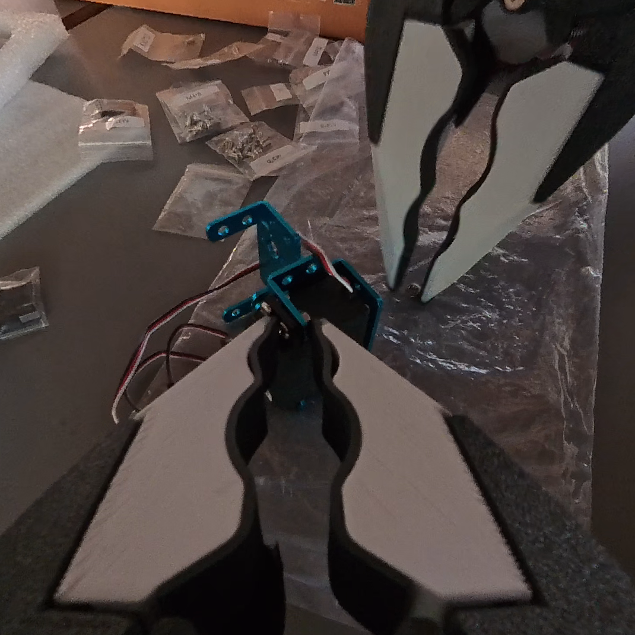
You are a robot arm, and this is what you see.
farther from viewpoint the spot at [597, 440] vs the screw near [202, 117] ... The screw near [202, 117]
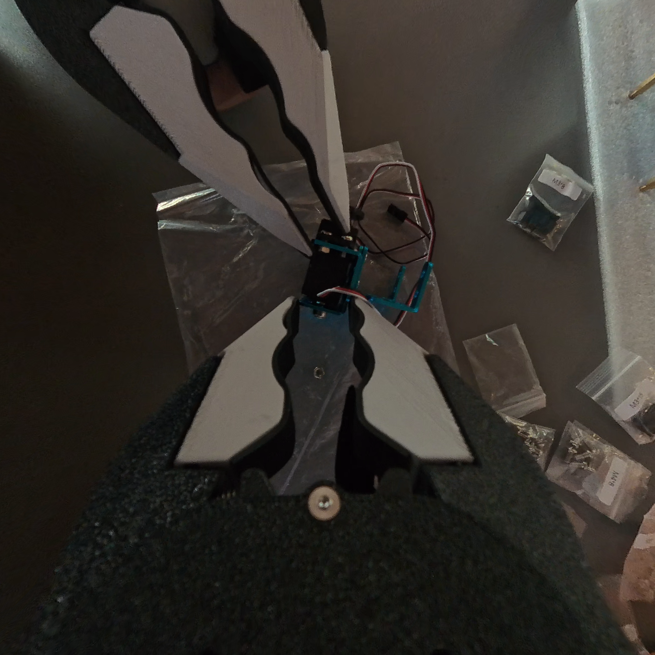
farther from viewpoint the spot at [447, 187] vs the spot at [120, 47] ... The spot at [447, 187]
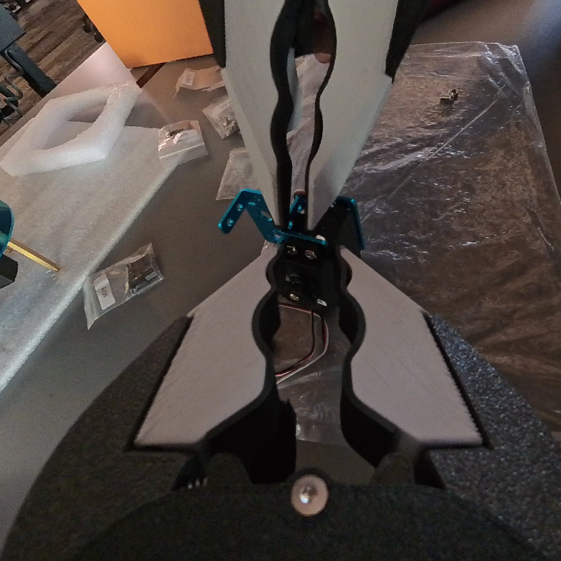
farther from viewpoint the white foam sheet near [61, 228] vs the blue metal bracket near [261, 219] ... The white foam sheet
